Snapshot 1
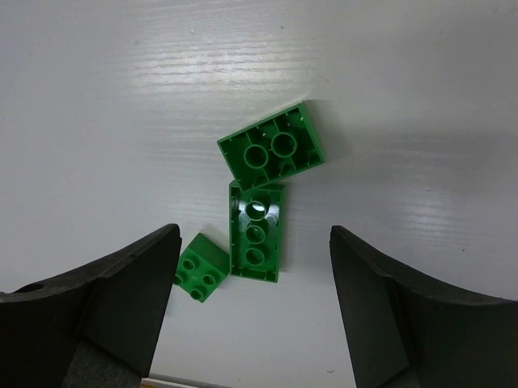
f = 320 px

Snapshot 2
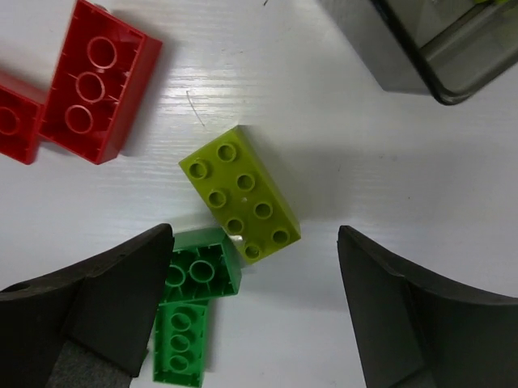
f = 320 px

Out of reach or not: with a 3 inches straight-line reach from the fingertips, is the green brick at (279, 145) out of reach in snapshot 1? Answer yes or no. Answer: No
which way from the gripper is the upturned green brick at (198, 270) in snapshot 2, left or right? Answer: Left
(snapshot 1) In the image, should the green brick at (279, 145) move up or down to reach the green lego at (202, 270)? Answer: Down
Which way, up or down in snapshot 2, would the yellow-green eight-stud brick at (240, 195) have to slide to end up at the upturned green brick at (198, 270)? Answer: Down
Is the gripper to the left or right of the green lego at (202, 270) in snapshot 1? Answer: Right
